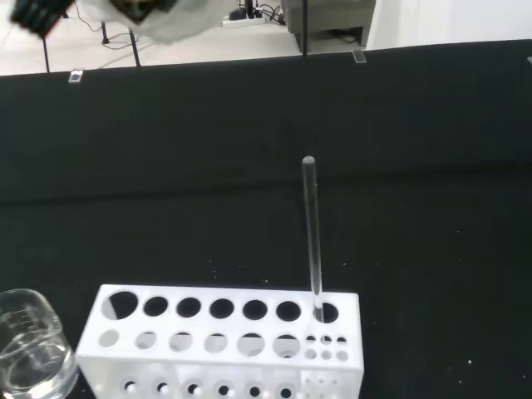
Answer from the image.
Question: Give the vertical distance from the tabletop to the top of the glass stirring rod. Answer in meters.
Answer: 0.243 metres

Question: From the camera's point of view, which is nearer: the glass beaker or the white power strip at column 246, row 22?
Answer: the glass beaker

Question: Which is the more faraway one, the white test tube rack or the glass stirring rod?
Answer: the white test tube rack

